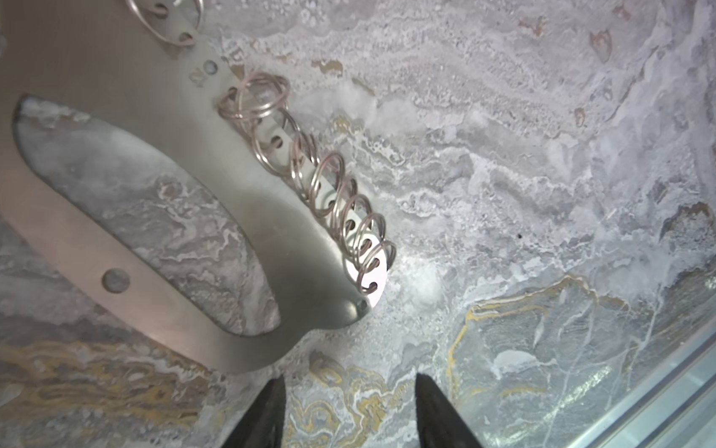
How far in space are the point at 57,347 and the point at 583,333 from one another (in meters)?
0.24

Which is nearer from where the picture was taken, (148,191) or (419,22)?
(148,191)

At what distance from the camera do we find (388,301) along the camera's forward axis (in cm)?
12.6

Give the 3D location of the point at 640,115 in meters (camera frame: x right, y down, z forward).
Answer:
(0.151, -0.054, 0.157)

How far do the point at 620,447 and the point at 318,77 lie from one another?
0.27 meters

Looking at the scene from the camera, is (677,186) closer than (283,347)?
No

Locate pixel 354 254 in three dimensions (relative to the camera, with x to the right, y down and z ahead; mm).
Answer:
(-2, 12, 118)

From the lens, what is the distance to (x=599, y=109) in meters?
0.15

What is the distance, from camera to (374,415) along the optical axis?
0.13 metres

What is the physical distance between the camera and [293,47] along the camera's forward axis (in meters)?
0.10

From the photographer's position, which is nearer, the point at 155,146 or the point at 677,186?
the point at 155,146

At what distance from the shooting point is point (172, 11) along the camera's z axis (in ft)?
0.30

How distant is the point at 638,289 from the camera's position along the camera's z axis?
0.17m

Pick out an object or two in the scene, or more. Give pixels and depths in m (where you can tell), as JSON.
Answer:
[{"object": "marble table", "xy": [519, 156], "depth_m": 0.137}, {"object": "keyring", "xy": [316, 159]}]

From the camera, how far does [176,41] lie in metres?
0.09

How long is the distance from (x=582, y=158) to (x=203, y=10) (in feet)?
0.58

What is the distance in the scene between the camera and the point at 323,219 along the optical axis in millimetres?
113

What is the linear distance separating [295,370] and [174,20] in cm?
12.6
